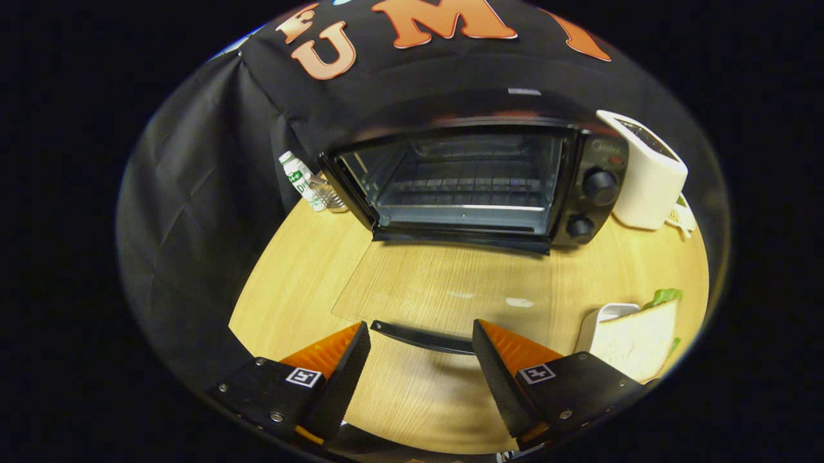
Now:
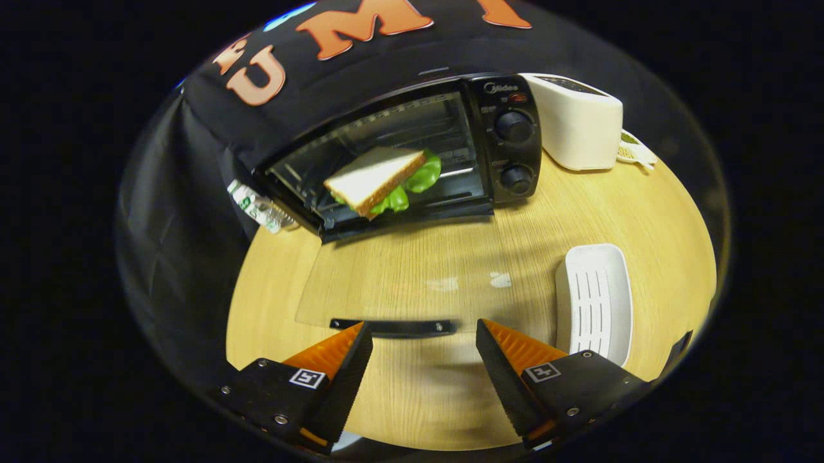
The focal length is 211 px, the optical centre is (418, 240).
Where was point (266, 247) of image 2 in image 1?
[306, 222]
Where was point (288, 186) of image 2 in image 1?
[354, 177]
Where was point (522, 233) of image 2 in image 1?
[566, 275]
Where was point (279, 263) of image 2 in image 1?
[318, 245]
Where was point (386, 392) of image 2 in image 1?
[398, 392]
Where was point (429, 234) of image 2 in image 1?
[483, 256]
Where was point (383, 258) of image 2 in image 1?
[434, 269]
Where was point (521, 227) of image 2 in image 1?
[567, 271]
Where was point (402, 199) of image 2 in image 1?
moved
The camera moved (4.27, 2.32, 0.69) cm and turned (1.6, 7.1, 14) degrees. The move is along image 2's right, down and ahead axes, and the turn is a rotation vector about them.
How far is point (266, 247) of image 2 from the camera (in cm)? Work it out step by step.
Match in image 1: (306, 222)
Lens distortion: too large to triangulate
Depth by eye ≈ 40.7 cm
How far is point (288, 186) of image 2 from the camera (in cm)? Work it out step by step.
Match in image 1: (354, 177)
Lens distortion: too large to triangulate
Depth by eye ≈ 23.2 cm
